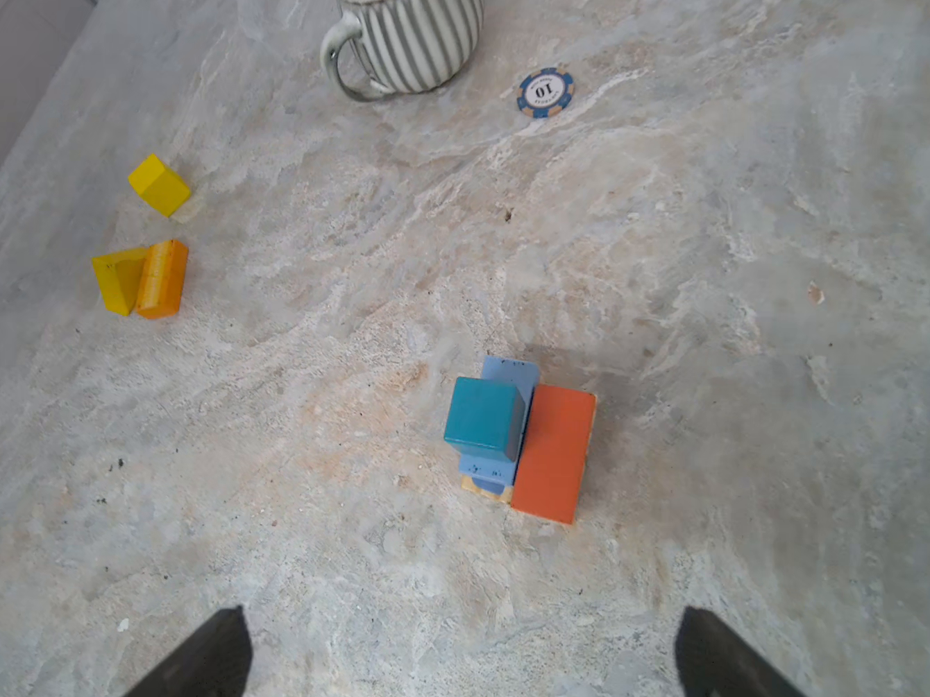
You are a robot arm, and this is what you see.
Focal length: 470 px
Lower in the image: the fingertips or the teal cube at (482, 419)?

the fingertips

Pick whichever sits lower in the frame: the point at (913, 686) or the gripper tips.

the point at (913, 686)

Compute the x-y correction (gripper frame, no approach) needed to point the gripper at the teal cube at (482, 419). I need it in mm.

12 to the right, 26 down

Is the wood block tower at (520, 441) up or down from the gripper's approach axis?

down

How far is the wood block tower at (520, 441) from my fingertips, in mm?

140

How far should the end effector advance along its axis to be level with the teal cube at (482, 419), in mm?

118

